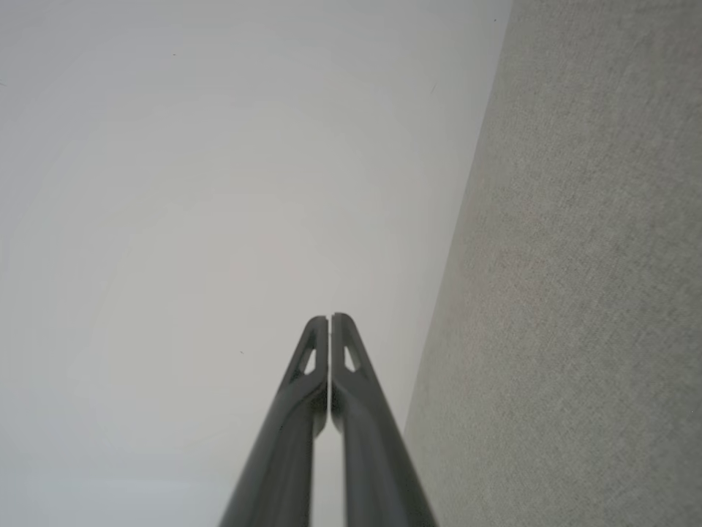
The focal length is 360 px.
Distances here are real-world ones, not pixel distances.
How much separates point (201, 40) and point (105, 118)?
155mm

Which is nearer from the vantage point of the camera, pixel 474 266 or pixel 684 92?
pixel 684 92

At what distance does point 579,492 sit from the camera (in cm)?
20.5

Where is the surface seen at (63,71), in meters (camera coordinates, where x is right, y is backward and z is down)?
(-0.346, -0.395, -0.233)

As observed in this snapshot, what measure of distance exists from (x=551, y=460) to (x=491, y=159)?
24.1 cm

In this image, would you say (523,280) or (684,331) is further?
(523,280)

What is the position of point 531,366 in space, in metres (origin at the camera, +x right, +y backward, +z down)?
(0.122, -0.253, 0.070)

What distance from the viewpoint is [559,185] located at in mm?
229

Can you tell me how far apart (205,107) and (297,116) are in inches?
4.51

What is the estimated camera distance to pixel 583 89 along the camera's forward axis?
0.689 ft

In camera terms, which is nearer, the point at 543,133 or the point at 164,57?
the point at 543,133

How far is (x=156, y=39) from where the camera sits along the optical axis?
1.313ft

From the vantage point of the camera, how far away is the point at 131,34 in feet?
1.298

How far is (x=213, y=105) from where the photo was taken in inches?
16.82

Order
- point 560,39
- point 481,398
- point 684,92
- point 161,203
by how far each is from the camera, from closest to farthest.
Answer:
point 684,92 < point 560,39 < point 481,398 < point 161,203

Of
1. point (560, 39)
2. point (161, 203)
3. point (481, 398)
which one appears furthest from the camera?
point (161, 203)

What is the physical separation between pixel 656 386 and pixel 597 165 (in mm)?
112

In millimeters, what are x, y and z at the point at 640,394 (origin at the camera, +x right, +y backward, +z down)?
(132, -170, 60)

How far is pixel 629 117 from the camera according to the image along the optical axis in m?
0.177

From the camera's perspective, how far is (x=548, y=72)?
247 millimetres

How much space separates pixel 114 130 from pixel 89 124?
0.103 ft

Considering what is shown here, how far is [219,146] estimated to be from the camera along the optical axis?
1.455ft

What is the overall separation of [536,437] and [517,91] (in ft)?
0.842
